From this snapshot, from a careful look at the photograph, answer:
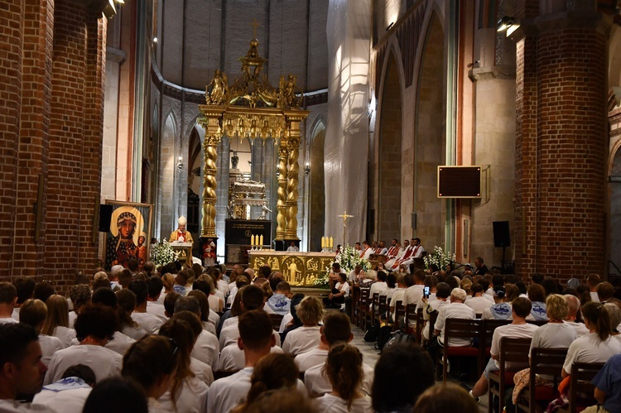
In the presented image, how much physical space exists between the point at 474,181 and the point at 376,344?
323 inches

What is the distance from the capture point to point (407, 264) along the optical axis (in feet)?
72.0

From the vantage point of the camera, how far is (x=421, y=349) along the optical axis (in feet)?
11.6

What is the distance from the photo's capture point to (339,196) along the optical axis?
28922mm

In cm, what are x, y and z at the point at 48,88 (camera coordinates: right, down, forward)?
(-370, -166, 1047)

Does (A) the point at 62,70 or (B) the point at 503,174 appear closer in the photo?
(A) the point at 62,70

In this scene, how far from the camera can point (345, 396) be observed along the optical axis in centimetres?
404

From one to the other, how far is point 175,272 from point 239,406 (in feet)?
35.4

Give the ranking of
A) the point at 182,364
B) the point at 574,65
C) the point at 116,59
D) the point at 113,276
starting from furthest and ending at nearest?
the point at 116,59 > the point at 574,65 > the point at 113,276 > the point at 182,364

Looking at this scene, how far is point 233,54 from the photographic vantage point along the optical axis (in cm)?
3800

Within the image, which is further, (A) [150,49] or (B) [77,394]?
(A) [150,49]

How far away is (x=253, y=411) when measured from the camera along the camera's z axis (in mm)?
2037

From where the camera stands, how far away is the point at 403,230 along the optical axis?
85.5 feet

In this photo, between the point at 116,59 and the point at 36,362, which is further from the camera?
the point at 116,59

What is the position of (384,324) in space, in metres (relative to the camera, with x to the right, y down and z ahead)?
(1.35, 2.14, 13.48)

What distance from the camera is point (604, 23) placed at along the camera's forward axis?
49.8 ft

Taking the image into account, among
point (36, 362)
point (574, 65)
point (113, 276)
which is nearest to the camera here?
point (36, 362)

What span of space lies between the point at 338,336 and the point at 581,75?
11755mm

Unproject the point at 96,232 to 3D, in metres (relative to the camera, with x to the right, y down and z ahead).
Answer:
(-3.85, 0.46, 13.33)

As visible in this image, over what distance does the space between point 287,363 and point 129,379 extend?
98 centimetres

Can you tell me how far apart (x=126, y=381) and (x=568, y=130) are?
45.6 feet

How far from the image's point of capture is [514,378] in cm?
744

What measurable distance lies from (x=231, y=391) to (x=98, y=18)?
11.0 meters
